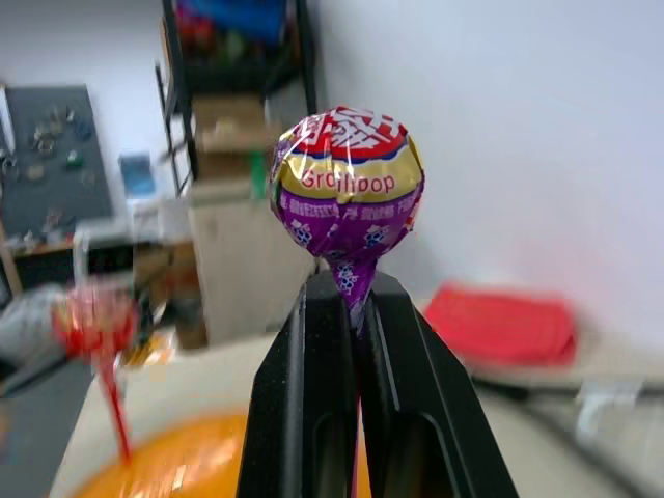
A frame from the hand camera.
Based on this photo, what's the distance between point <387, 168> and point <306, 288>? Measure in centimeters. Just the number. 2.8
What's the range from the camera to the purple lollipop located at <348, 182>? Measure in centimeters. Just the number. 7.5
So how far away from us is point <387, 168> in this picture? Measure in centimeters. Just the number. 7.7
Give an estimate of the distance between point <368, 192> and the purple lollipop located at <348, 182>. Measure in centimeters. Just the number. 0.4
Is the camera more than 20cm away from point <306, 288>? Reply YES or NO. NO
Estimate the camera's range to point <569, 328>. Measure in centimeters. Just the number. 59.5
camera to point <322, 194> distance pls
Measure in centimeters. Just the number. 7.6
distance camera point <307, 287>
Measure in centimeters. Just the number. 8.1
